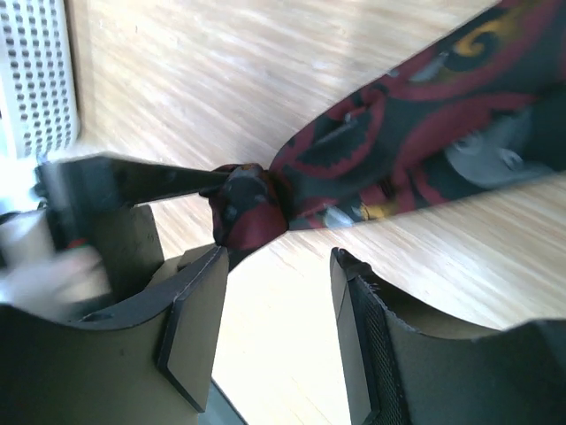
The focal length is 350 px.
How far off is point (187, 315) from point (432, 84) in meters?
0.127

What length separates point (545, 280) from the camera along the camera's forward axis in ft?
0.455

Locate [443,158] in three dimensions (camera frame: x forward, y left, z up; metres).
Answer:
(0.146, -0.067, 0.023)

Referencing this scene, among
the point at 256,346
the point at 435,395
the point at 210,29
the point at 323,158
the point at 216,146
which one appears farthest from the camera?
the point at 256,346

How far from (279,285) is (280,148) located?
10.2 centimetres

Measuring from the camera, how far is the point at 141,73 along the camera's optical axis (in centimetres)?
32.5

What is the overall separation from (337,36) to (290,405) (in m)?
0.272

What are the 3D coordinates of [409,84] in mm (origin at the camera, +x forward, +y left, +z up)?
(147, -54, 55)

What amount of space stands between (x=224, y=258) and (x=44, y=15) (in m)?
0.421

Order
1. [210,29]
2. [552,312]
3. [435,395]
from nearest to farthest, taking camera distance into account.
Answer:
[435,395]
[552,312]
[210,29]

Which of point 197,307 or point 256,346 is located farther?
point 256,346

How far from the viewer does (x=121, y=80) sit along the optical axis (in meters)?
0.357

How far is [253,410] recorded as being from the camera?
0.331m

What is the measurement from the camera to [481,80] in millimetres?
128

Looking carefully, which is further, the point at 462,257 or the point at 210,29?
the point at 210,29

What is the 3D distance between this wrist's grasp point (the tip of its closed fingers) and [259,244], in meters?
0.045

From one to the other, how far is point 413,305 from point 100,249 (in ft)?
0.392

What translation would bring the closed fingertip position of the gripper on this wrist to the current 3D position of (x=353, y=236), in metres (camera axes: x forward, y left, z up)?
(0.052, -0.043, 0.004)

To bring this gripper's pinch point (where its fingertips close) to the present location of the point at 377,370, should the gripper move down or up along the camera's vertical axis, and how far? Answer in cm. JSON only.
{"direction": "down", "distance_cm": 1.8}

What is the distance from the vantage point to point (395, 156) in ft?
0.513

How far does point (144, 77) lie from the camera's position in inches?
12.70

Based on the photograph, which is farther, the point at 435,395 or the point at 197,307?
the point at 197,307

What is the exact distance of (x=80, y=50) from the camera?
41.4 cm

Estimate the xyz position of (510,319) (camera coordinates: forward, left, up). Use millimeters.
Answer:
(152, -100, -47)

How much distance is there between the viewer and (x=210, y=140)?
27.3 cm

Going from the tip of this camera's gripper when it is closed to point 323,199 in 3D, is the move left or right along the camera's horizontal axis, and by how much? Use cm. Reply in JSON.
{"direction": "right", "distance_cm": 2.4}

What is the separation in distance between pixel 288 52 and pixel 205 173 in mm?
86
